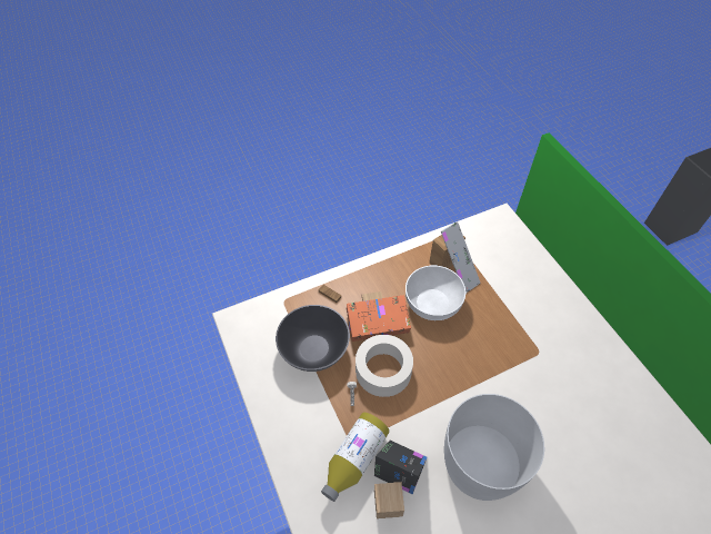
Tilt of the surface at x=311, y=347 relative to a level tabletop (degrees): 0
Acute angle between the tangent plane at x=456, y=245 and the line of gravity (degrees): 40
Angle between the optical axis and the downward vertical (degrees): 36
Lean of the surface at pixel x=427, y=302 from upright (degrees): 90
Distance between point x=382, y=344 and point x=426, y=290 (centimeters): 19.3
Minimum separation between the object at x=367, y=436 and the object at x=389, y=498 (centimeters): 2.8
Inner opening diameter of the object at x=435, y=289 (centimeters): 12.6
